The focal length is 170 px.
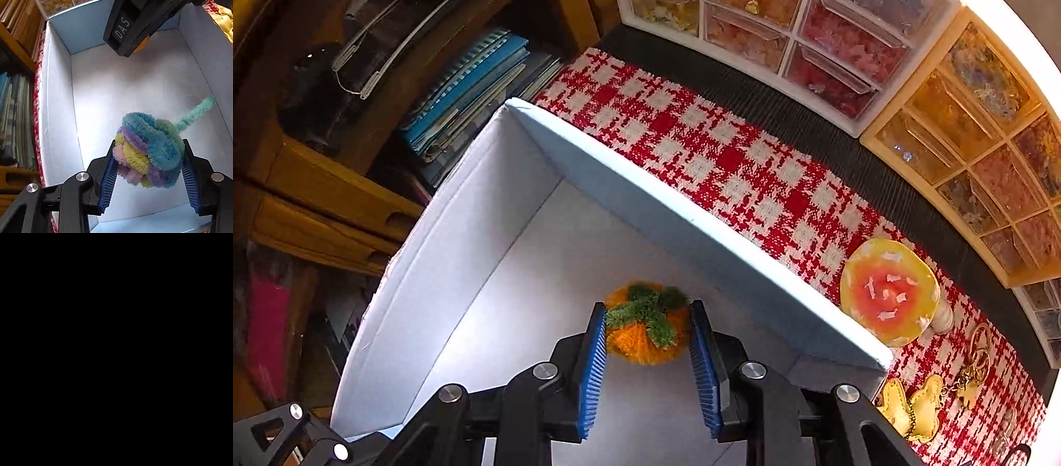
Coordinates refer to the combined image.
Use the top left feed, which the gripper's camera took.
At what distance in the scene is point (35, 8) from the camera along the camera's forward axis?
0.481 meters

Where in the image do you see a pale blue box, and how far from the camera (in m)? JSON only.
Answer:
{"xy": [56, 97], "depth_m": 0.146}

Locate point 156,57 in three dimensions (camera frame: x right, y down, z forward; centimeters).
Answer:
(4.6, -7.0, 19.1)

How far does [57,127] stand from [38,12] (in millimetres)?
589

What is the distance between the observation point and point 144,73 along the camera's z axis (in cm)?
18.7

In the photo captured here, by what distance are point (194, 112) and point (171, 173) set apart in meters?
0.066

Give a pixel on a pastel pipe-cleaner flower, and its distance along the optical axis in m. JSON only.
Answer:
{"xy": [146, 145], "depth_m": 0.089}

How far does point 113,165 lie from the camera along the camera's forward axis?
9.9 cm

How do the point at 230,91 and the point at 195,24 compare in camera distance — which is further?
the point at 195,24

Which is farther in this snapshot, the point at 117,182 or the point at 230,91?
the point at 117,182

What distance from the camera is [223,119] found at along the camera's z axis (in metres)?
0.153

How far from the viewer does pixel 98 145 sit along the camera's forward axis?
0.171 m

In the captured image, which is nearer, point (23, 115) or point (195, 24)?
point (195, 24)

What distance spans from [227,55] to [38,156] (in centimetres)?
22.2

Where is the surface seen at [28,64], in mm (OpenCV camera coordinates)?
(-257, -138, 429)

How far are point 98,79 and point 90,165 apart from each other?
123 mm

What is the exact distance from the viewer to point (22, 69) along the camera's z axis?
41.6 centimetres

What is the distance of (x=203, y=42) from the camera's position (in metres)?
0.153

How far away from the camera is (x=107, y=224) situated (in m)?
0.135
